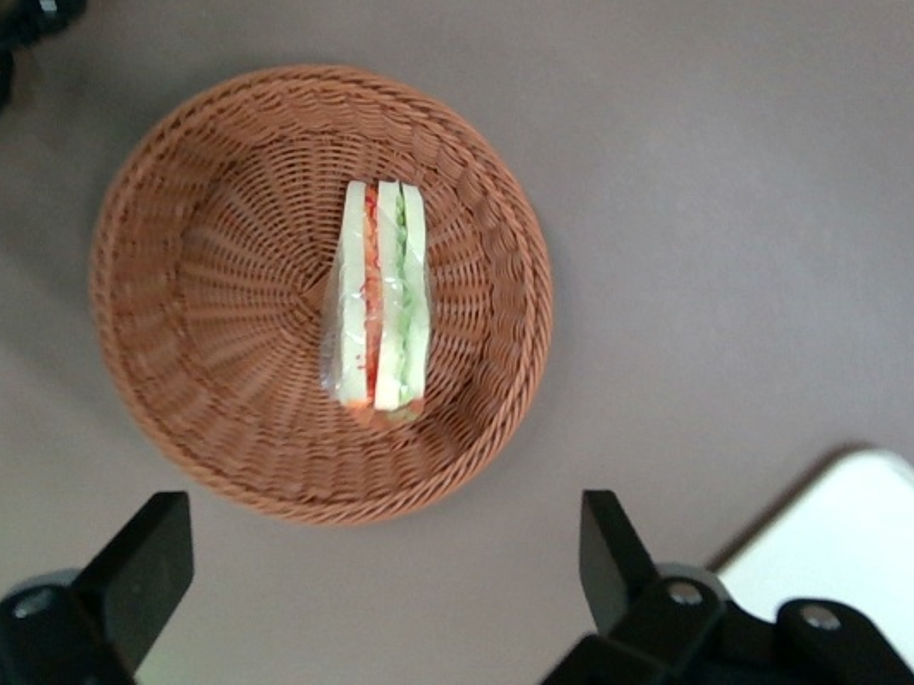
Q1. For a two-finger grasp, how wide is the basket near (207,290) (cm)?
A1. My estimate is 29.2 centimeters.

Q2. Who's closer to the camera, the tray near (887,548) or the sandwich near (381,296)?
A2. the sandwich

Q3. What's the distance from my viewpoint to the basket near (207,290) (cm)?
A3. The depth is 46.0 centimeters.

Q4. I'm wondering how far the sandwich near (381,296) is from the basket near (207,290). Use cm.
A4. Estimated: 15.8 centimeters.

